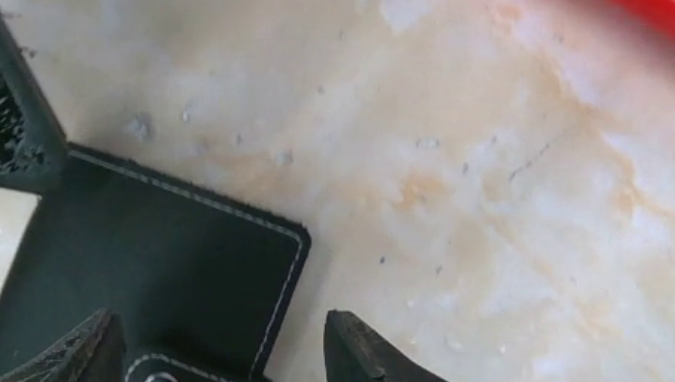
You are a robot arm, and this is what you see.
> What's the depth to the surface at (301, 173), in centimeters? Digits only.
19
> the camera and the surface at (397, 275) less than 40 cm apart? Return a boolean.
true
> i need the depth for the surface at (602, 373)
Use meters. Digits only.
0.20
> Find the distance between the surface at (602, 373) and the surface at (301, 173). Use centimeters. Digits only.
10
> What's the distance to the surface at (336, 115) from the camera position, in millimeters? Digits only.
194
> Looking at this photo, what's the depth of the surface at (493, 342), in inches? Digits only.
8
